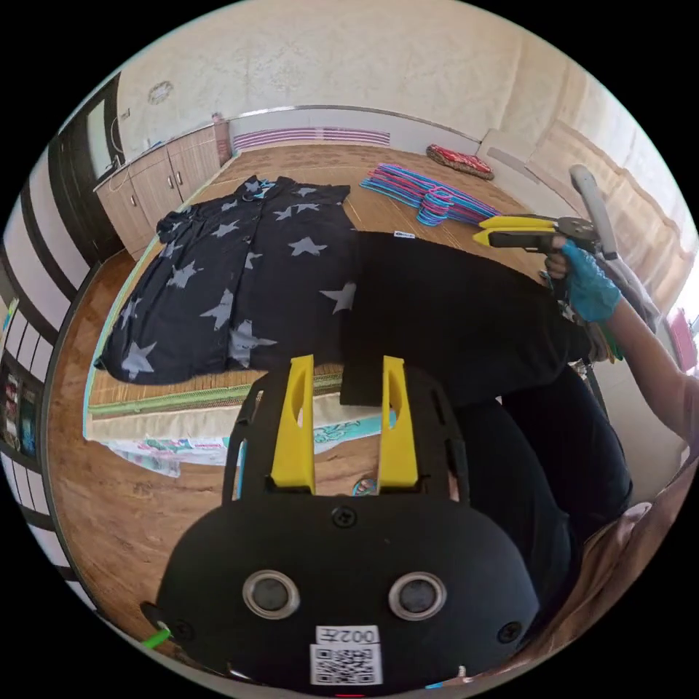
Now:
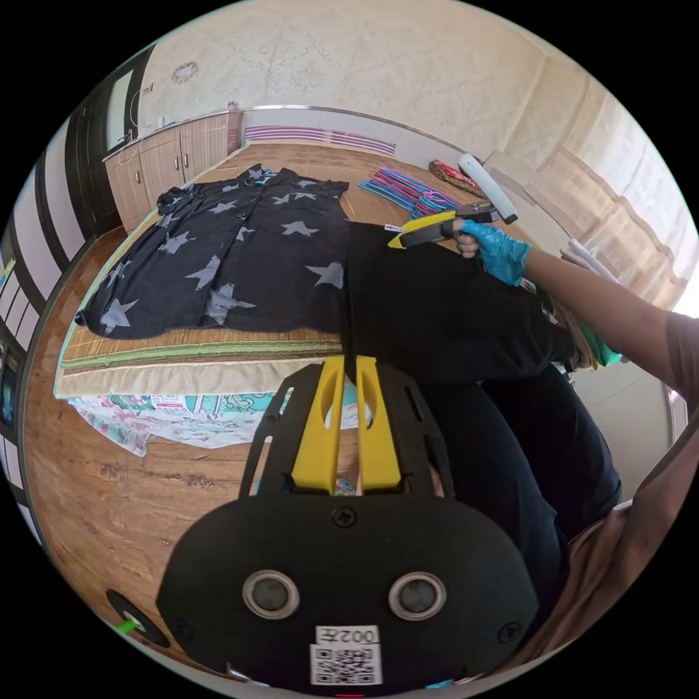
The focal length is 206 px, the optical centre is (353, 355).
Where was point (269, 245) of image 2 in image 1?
[280, 270]
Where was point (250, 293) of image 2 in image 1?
[269, 329]
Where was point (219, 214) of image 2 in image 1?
[223, 238]
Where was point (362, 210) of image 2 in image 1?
[368, 216]
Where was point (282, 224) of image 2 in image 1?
[289, 244]
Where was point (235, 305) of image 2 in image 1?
[257, 344]
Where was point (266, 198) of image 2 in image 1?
[268, 214]
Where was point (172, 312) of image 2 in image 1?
[195, 356]
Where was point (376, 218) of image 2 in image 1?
[383, 223]
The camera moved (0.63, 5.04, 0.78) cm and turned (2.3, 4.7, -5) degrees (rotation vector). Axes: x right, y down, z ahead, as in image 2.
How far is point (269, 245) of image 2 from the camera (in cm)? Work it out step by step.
In image 1: (280, 270)
Lens distortion: too large to triangulate
Depth ≈ 33.1 cm
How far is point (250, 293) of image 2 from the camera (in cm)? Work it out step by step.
In image 1: (269, 329)
Lens distortion: too large to triangulate
Depth ≈ 26.5 cm
